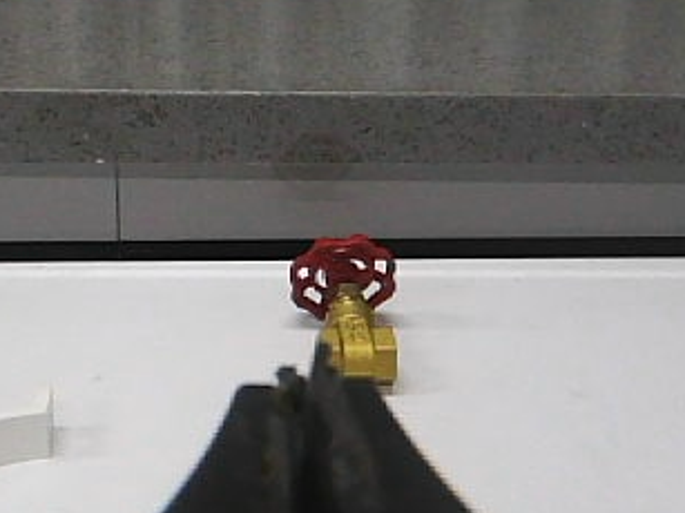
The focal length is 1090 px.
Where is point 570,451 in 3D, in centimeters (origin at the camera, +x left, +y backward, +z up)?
(-9.3, -45.7, -7.9)

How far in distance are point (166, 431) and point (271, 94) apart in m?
0.188

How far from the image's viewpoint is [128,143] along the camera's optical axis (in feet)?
1.841

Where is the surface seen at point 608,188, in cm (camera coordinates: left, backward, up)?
(-14.5, -60.6, 3.8)

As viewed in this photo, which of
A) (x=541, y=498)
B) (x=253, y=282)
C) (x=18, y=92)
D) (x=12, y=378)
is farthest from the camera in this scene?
(x=253, y=282)

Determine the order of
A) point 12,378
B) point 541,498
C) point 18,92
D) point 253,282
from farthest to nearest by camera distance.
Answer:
point 253,282 → point 18,92 → point 12,378 → point 541,498

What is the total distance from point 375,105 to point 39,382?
21.8cm

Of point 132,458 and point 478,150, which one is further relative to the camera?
point 478,150

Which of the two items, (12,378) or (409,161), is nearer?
(12,378)

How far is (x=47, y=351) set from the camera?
508 mm

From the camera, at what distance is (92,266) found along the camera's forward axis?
585mm

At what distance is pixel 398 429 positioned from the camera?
0.368ft

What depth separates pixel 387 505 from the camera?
0.093 meters

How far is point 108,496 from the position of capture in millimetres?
419

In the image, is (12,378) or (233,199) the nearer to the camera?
(12,378)

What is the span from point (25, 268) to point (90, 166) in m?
0.066

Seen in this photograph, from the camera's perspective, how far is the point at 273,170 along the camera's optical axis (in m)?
0.580

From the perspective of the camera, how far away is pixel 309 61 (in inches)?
23.79

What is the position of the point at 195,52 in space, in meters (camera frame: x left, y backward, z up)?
(0.084, -0.613, 0.116)

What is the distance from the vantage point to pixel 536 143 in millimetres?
584

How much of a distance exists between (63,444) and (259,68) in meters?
0.241

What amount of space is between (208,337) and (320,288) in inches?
2.31
